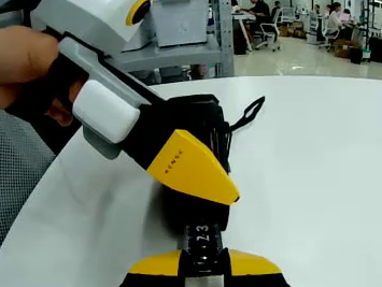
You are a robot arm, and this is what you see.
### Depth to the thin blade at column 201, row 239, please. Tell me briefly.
The depth is 12.5 centimeters.

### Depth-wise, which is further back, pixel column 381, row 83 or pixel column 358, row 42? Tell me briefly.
Pixel column 358, row 42 is the more distant one.

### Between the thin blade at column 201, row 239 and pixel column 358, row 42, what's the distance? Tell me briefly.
Roughly 513.8 centimeters in a straight line.

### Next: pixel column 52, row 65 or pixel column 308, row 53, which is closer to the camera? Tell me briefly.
Pixel column 52, row 65 is nearer the lens.

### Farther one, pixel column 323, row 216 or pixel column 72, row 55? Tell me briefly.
The more distant is pixel column 323, row 216.

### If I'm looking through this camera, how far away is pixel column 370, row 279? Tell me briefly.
Its depth is about 10.1 centimeters.

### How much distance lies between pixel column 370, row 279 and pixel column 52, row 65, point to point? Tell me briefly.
Looks like 25.9 centimeters.

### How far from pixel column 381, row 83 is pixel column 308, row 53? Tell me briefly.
Best guess: 415.7 centimeters.

